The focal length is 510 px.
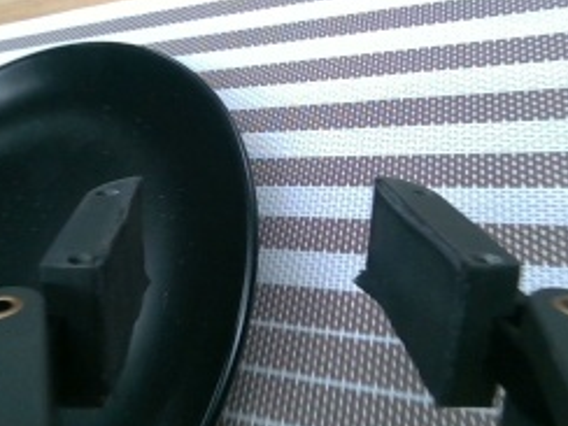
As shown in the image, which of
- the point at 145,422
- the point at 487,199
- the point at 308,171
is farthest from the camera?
the point at 308,171

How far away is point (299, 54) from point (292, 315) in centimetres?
10.5

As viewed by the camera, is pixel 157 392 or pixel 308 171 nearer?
pixel 157 392

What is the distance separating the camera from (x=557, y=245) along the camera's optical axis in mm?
137

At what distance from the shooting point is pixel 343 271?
0.490 feet

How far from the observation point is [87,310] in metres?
0.069

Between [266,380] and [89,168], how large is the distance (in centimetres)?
10.4

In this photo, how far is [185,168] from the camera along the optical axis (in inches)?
6.41

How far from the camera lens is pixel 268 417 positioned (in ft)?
0.444

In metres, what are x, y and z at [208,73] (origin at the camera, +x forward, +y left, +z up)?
(0.209, 0.032, 0.059)

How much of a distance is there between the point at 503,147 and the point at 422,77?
0.038 meters

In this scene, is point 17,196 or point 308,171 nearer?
point 308,171

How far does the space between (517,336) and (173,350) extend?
9.4 cm

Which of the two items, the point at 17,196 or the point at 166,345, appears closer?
the point at 166,345

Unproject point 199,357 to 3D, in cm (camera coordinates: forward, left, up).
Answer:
(13.2, 2.2, -3.8)

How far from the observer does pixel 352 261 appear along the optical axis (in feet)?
0.492

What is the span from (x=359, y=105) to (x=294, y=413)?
101 millimetres

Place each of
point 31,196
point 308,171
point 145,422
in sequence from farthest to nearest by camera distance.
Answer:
point 31,196, point 308,171, point 145,422

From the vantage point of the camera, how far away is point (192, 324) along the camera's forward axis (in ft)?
0.460

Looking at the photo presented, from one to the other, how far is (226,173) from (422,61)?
83 mm

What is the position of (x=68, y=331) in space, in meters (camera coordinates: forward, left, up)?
(0.070, 0.031, -0.017)

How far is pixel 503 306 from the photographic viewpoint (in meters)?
0.078

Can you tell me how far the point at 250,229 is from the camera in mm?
130
